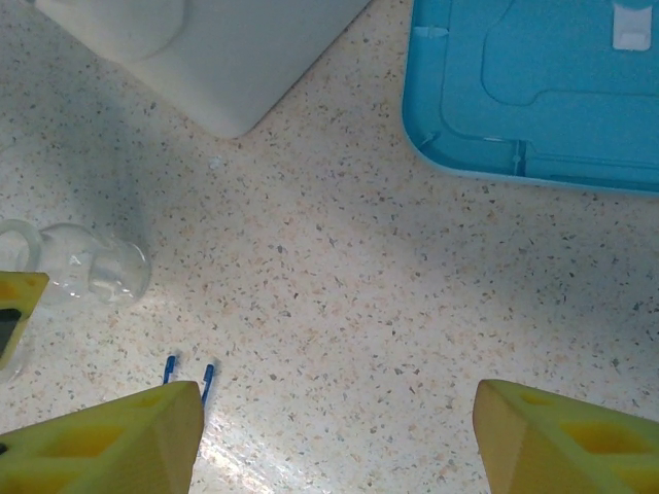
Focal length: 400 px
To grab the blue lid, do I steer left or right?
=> Right
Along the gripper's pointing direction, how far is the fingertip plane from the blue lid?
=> ~178 millimetres
